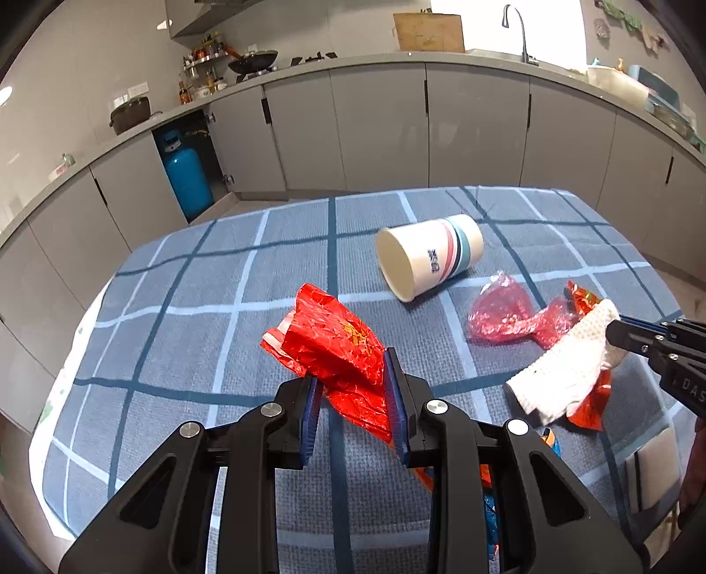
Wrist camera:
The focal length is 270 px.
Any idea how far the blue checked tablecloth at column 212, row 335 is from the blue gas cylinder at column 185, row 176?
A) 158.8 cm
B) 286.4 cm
A

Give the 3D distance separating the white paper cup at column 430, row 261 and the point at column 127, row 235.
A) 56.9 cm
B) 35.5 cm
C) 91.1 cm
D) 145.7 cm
D

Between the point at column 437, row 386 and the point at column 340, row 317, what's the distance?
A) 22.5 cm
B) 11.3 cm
B

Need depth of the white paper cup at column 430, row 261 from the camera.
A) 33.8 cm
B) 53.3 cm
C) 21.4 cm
C

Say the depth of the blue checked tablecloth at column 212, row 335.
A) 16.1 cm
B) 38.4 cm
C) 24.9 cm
C

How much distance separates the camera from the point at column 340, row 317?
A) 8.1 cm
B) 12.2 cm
B

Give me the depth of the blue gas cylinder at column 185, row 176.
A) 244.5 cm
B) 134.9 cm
B

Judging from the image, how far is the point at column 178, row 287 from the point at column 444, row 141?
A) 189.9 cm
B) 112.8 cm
B

